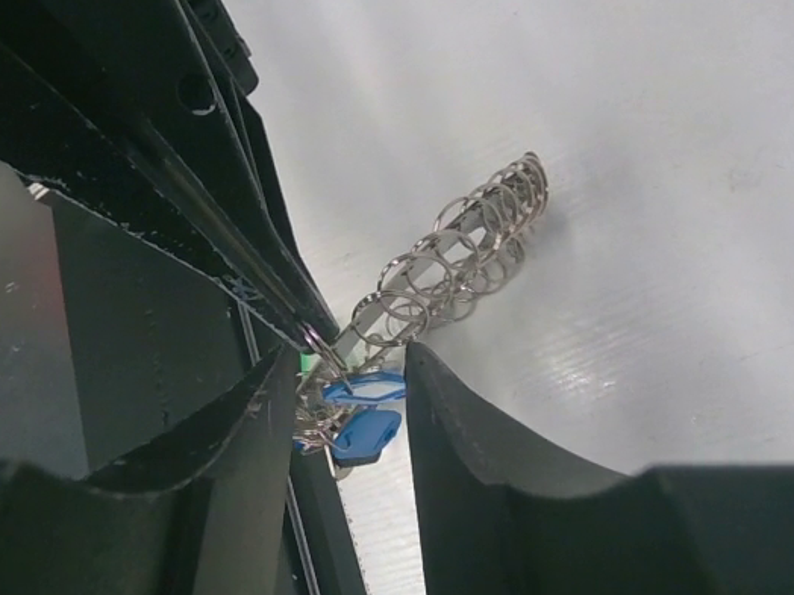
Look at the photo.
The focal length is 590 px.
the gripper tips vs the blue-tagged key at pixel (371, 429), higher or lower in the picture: higher
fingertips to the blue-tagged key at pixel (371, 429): 1.8 inches
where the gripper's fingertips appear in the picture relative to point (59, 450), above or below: above
